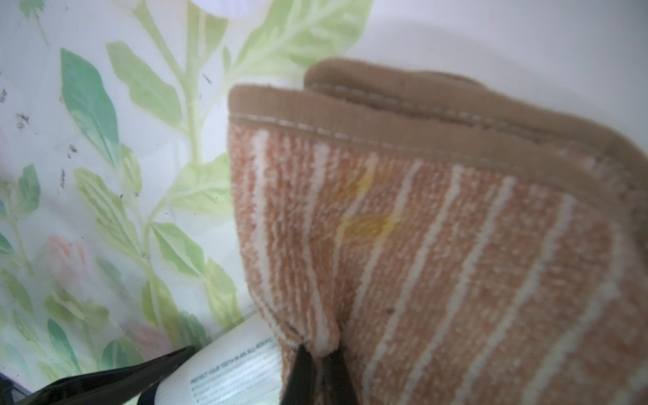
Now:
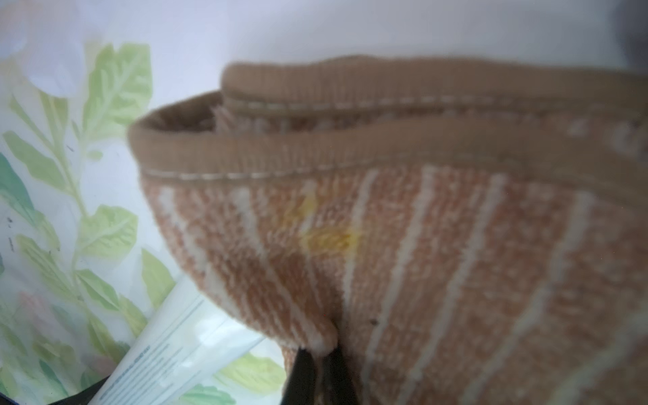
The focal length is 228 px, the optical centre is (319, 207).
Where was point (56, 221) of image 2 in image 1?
[148, 161]
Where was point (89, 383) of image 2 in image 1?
[118, 354]
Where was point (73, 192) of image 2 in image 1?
[189, 131]
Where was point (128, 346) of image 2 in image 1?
[194, 319]
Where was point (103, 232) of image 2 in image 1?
[214, 184]
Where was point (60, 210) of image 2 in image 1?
[160, 149]
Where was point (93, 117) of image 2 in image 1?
[259, 48]
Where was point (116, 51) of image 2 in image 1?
out of view
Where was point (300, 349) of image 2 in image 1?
on the gripper
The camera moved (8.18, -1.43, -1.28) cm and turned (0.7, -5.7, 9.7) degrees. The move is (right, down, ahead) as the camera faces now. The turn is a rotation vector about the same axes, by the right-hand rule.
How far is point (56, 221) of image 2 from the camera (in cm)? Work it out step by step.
In image 1: (148, 161)
Lens distortion: small
Without the rotation = (148, 161) rotated by (-0.7, 5.7, -9.7) degrees = (177, 192)
Shift in x = 177 - 56 = 121 px
Pixels from centre = 177 - 319 = -142 px
Depth = (focal length · move right - pixels from centre · move ahead) / shift = (228 · 8.18 - (-142) · (-1.28)) / 121 = (1865.04 - 181.76) / 121 = 1683.28 / 121 = 13.9 cm
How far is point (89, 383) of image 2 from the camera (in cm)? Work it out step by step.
In image 1: (118, 354)
Lens distortion: small, but non-square pixels can throw off triangulation
Depth by eye ≈ 19.1 cm
